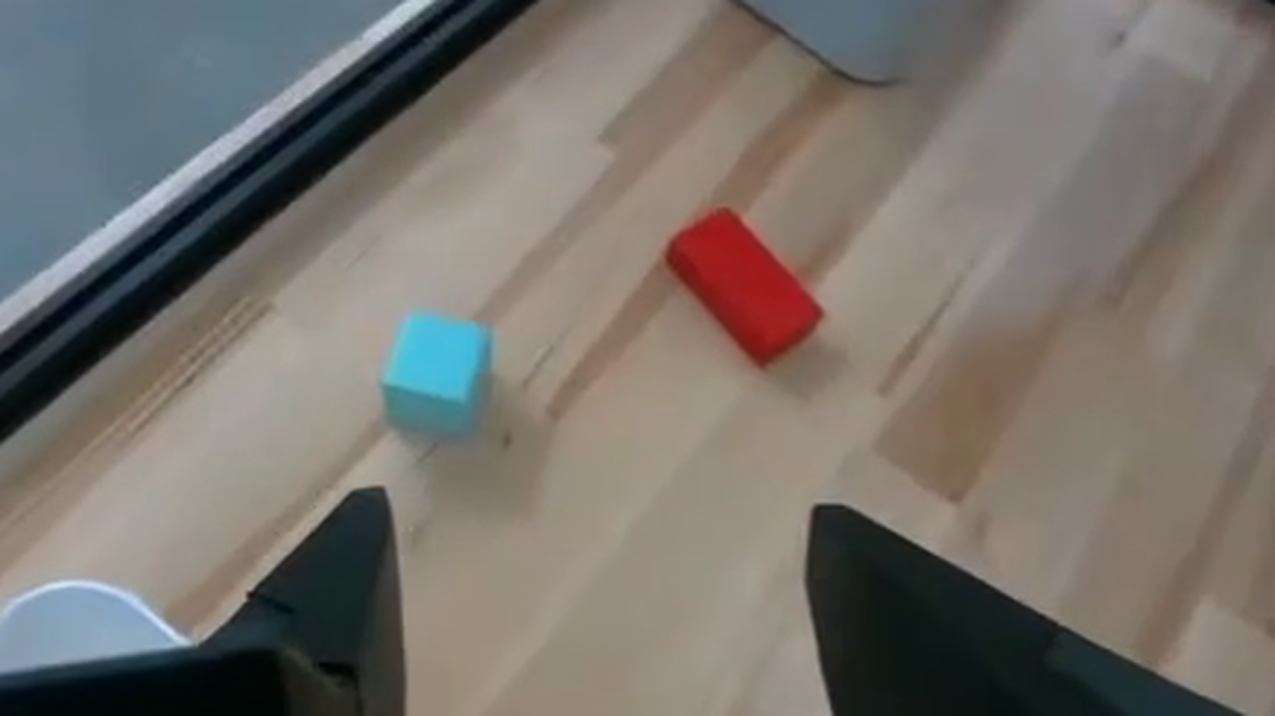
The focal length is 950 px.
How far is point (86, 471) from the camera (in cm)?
31.1
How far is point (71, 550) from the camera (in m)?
0.30
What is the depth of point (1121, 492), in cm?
35.3
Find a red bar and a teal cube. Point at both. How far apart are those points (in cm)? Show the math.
Red bar: at (744, 284), depth: about 36.0 cm
Teal cube: at (440, 372), depth: about 31.1 cm
Gap across the image: about 11.2 cm
Depth gap = 36.0 - 31.1 = 4.9 cm
Total distance = sqrt(gap across the image^2 + depth gap^2) = sqrt(11.2^2 + 4.9^2) = 12.2 cm
